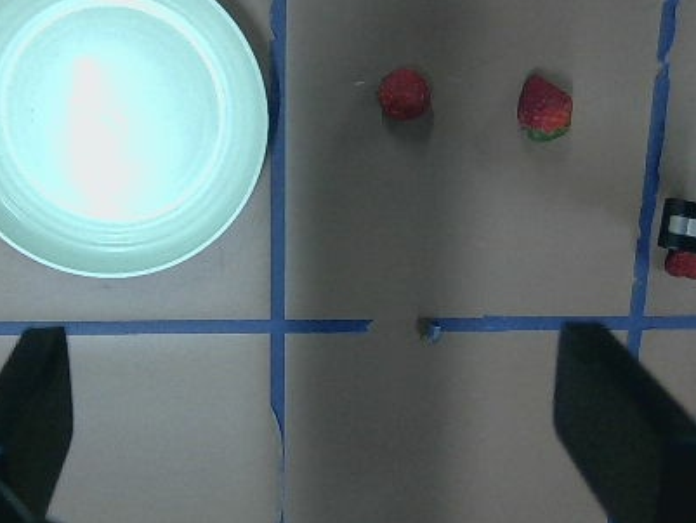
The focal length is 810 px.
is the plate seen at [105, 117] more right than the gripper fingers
No.
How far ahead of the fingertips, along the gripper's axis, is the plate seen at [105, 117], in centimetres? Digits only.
34.5
